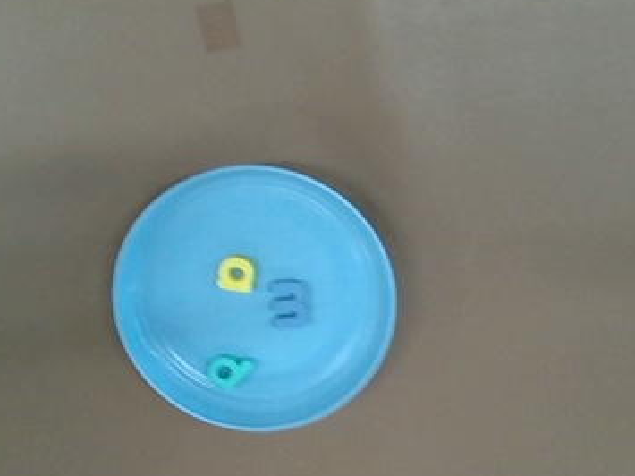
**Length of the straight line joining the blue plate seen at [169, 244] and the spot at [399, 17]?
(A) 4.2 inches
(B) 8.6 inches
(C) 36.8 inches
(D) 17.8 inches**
B

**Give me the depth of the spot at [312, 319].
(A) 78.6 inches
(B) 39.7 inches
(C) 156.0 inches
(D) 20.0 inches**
D

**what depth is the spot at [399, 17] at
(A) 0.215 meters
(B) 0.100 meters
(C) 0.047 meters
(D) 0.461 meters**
D

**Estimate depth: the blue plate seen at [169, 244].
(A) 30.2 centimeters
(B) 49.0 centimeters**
B

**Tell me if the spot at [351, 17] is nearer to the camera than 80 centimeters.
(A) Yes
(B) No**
A

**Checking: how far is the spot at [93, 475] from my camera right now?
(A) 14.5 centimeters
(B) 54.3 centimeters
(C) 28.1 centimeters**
B

